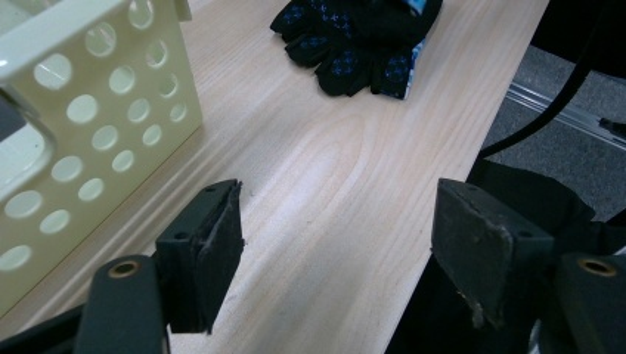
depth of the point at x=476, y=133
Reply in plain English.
That's 174 mm.
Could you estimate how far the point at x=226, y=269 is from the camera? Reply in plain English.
It's about 81 mm away.
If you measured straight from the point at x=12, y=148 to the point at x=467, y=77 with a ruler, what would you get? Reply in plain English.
Roughly 241 mm.
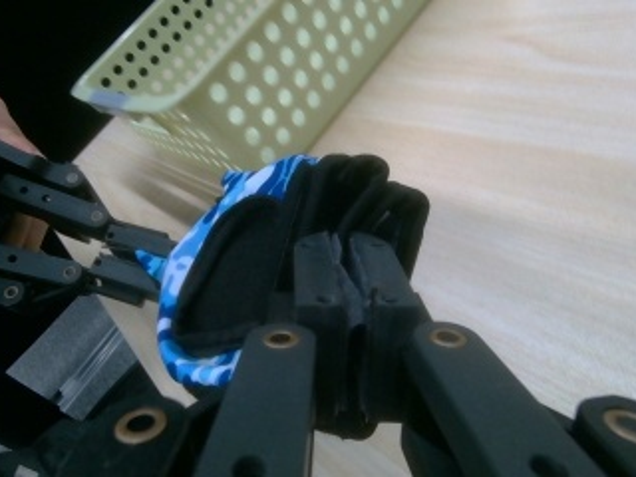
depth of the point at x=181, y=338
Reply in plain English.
That's 116 mm.
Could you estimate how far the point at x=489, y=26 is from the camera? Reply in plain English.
It's about 252 mm away.
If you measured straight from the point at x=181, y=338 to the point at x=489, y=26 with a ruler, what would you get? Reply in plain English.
Roughly 243 mm.
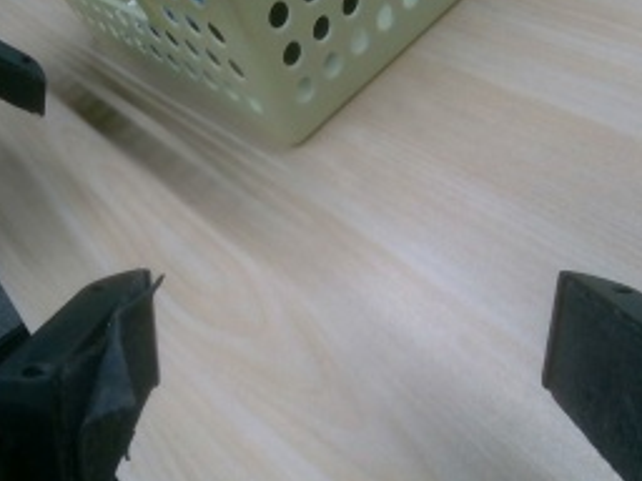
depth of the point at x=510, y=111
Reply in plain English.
That's 202 mm.
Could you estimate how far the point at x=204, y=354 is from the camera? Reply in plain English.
It's about 179 mm away.
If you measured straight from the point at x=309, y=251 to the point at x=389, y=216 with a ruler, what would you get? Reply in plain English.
Roughly 30 mm.
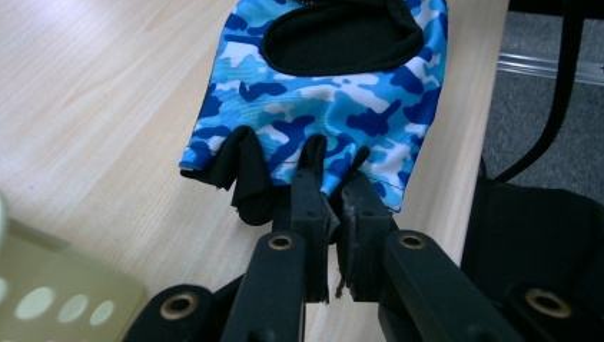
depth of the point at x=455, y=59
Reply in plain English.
That's 196 mm.
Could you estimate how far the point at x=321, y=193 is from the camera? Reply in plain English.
It's about 84 mm away.
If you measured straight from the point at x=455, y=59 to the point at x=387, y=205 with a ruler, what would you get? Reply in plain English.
Roughly 146 mm.
